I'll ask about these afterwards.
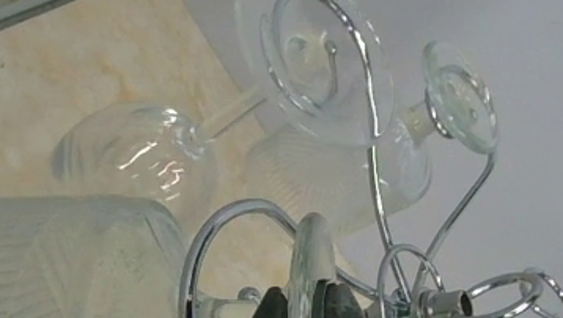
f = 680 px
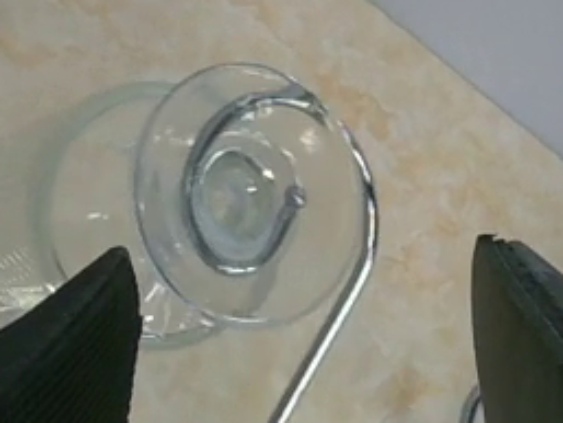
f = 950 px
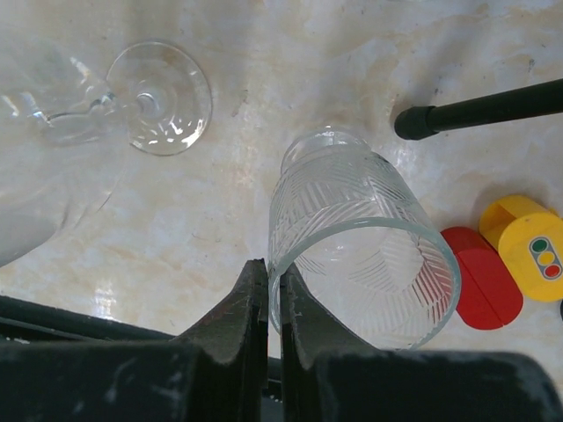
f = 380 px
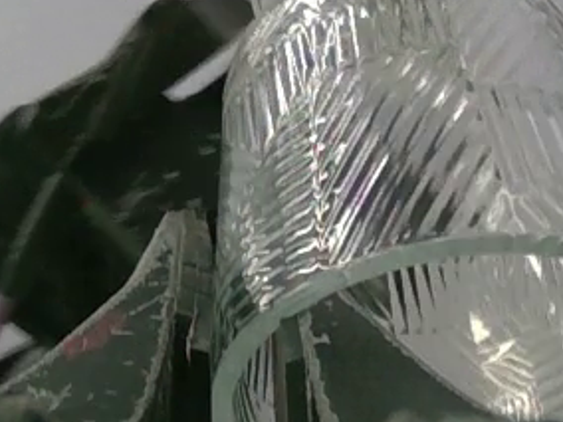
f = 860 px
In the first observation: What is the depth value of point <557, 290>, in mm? 678 mm
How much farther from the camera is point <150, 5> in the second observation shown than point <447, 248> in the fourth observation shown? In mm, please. 480 mm
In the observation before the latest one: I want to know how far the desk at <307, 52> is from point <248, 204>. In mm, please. 102 mm
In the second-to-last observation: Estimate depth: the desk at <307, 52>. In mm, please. 220 mm
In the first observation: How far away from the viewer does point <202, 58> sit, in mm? 730 mm
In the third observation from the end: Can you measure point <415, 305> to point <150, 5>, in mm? 294 mm
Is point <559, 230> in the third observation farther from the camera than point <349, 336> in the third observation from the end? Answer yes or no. no
